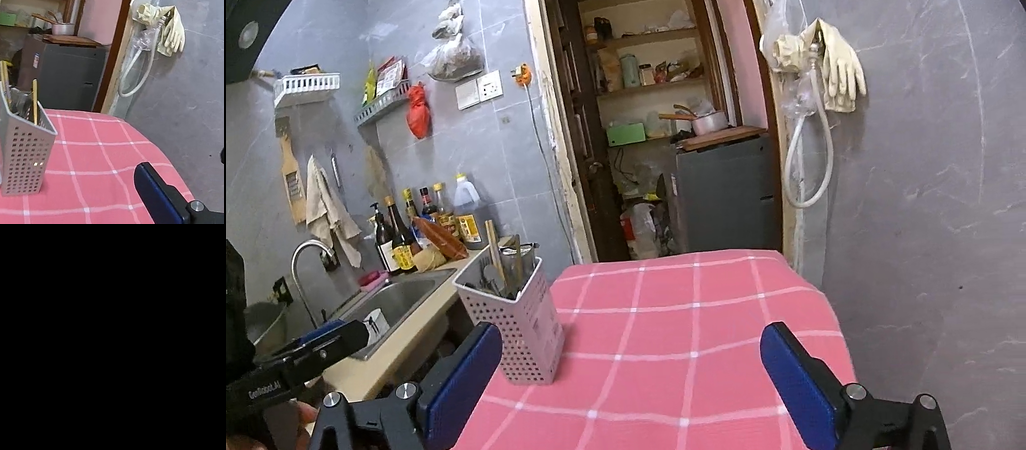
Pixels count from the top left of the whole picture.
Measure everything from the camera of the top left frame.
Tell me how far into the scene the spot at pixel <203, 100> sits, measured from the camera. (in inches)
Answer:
32.8 inches.
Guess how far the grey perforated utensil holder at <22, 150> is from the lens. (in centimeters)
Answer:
25.4 centimeters.
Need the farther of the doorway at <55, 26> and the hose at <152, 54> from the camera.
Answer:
The doorway.
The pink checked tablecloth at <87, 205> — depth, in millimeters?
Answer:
336 millimeters.
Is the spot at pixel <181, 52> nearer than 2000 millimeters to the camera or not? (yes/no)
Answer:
Yes.
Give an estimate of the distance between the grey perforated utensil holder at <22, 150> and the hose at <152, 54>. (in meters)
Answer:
0.858 meters.
